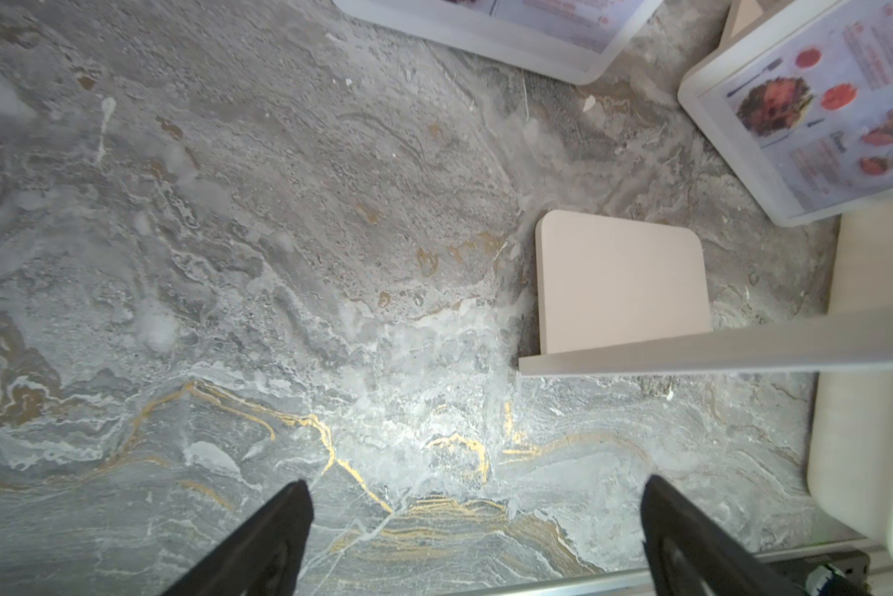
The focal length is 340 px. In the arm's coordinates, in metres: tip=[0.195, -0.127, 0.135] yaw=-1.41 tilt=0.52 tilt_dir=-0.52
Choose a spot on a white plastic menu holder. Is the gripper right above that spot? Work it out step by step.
White plastic menu holder: at (826, 101)
Where the gripper would land: (407, 374)
Offset right in the picture ≈ 0.261 m
Offset up in the picture ≈ 0.160 m
Picture right, in the arm's axes = (cos(yaw), sin(yaw)) = (cos(-1.41), sin(-1.41)) = (0.160, -0.987)
Picture up, in the arm's axes = (-sin(yaw), cos(yaw)) = (0.987, 0.160)
Move = offset right × picture right + offset up × picture up = 0.261 × (0.160, -0.987) + 0.160 × (0.987, 0.160) = (0.200, -0.232) m
Target = tip + move = (0.195, -0.127) + (0.200, -0.232) = (0.395, -0.359) m
Distance to move = √(0.200² + (-0.232)²) = 0.306 m
Lined up (within 0.02 m)? 0.306 ≥ 0.02, so no
